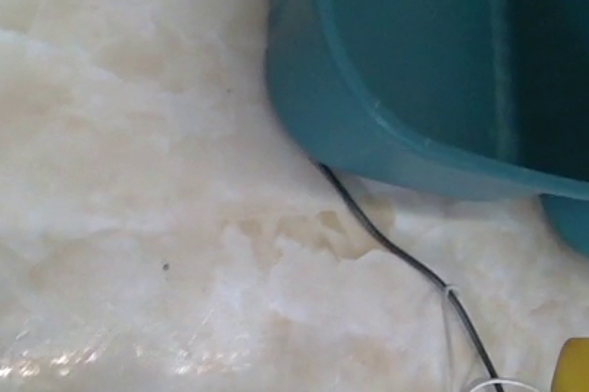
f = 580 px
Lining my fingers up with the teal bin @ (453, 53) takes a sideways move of 9.4 centimetres to the right.
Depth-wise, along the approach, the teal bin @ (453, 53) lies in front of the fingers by 21.6 centimetres.
